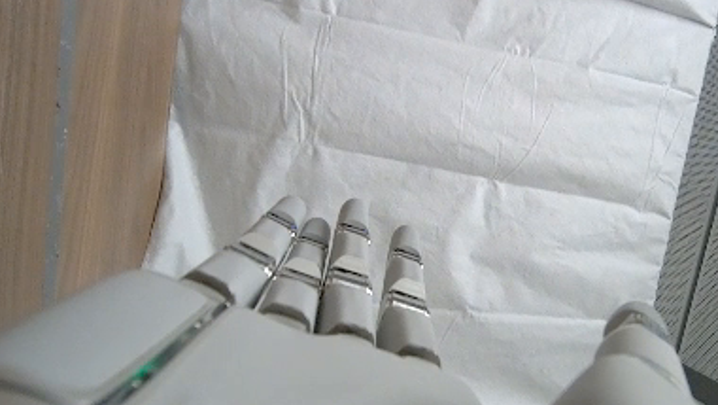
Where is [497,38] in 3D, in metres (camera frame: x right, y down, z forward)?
(0.219, -0.233, 0.644)

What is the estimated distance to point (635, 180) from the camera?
2.240 feet

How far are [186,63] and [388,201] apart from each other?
32.4 cm

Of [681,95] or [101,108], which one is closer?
[101,108]

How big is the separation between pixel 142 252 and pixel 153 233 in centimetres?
3.6

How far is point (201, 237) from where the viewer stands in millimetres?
657

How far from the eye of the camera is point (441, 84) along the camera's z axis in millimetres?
640

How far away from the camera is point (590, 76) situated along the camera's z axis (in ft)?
2.17

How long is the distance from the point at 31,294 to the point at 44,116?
129 mm

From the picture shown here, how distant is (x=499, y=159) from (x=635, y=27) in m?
0.31

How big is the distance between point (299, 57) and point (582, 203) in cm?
50.6

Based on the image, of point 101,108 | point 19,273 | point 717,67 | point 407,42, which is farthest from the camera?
point 717,67

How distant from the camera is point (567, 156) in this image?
0.67m

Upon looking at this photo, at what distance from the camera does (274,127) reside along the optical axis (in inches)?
24.67

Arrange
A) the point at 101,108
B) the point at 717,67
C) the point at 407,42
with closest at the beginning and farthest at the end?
the point at 101,108 → the point at 407,42 → the point at 717,67

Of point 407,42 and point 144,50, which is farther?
point 407,42

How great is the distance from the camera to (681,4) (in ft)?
2.17

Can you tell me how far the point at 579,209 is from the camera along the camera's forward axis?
0.68 m

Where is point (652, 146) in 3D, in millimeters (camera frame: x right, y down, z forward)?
(519, -91, 681)

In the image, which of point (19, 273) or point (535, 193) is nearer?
point (19, 273)

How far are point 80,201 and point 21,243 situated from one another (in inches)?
3.03

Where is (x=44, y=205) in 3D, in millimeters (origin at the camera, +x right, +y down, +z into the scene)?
(-241, 4, 366)

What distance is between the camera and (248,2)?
2.008ft
